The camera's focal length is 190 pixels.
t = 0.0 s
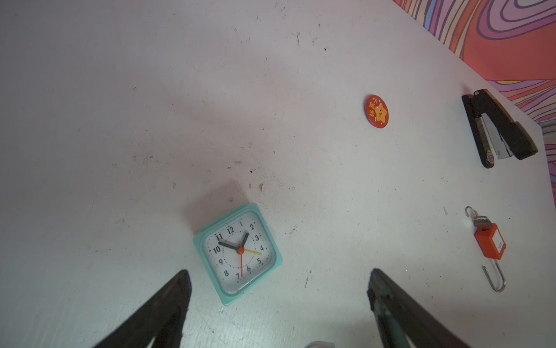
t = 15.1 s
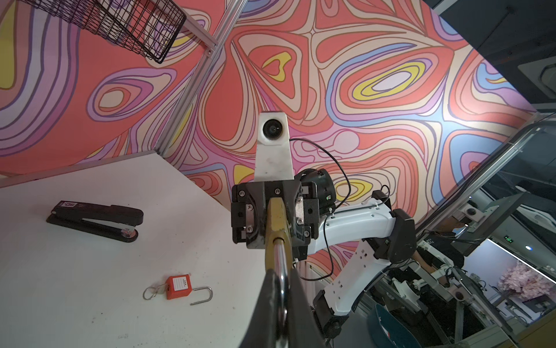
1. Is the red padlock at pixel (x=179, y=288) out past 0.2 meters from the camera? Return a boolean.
true
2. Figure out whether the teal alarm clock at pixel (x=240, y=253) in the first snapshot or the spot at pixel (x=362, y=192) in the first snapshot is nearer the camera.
teal alarm clock at pixel (x=240, y=253) in the first snapshot
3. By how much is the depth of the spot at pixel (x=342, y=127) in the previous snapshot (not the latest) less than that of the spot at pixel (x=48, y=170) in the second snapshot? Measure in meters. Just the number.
0.190
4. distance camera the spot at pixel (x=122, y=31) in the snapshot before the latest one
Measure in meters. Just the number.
0.186
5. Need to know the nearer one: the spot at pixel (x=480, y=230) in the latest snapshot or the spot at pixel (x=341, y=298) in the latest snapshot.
spot at pixel (x=341, y=298) in the latest snapshot
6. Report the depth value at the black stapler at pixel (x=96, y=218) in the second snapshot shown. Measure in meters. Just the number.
0.409
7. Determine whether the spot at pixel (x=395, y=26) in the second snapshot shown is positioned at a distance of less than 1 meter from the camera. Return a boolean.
true
